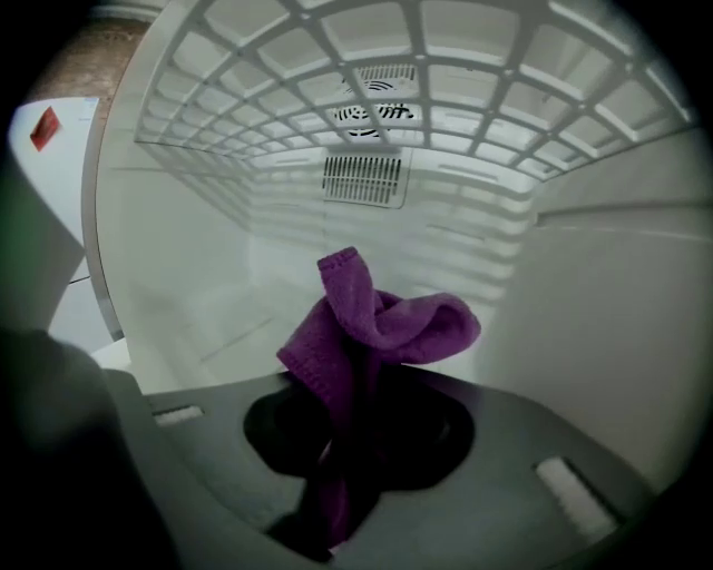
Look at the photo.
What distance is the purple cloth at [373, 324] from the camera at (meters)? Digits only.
0.077
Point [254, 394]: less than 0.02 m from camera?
Nope.
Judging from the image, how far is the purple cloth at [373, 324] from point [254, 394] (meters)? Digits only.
0.059
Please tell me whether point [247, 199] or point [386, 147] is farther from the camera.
point [247, 199]
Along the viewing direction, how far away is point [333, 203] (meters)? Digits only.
0.176
